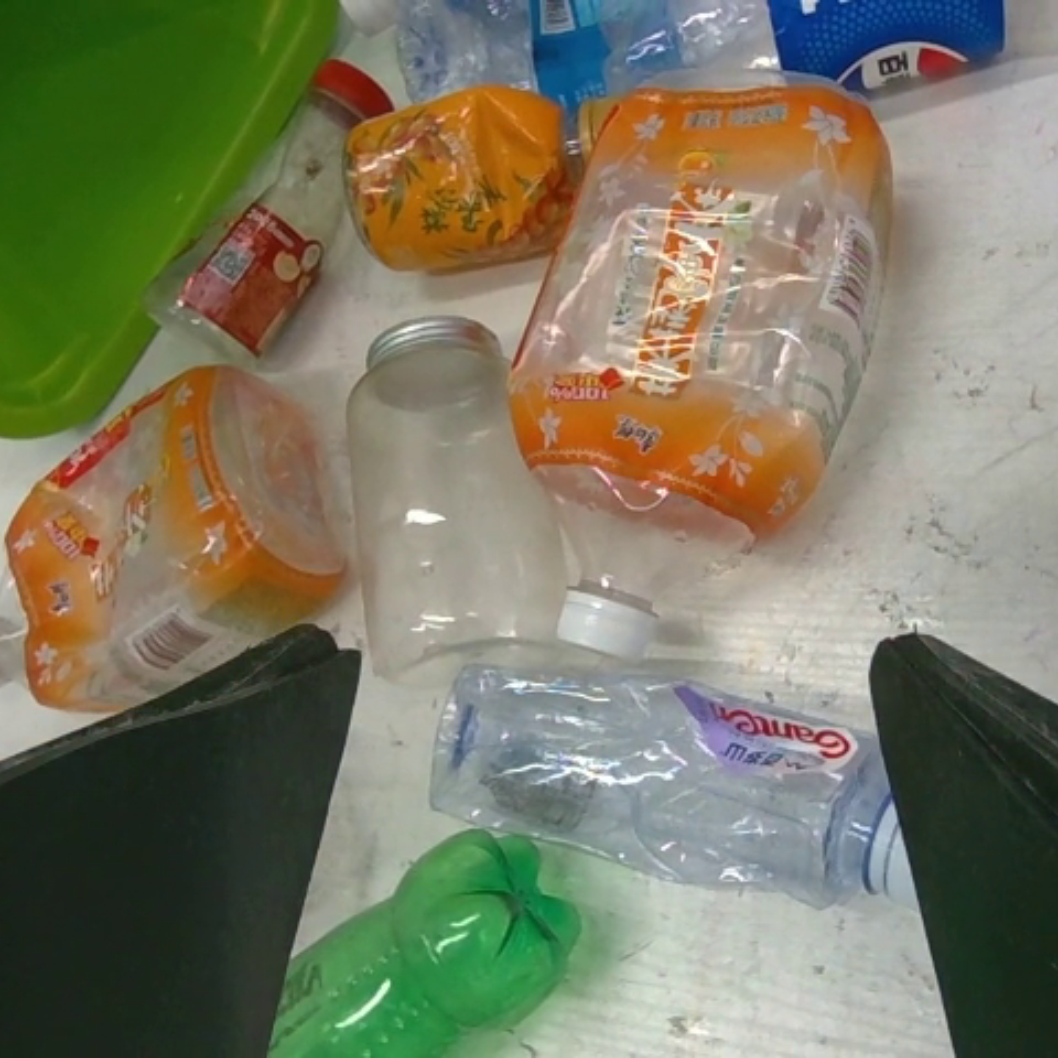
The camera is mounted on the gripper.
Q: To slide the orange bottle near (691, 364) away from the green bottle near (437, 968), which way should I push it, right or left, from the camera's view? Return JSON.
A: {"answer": "right"}
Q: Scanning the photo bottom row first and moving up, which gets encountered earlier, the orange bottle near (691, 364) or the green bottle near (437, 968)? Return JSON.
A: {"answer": "the green bottle"}
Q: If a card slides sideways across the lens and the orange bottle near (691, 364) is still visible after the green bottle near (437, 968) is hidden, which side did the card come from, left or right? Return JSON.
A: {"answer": "left"}
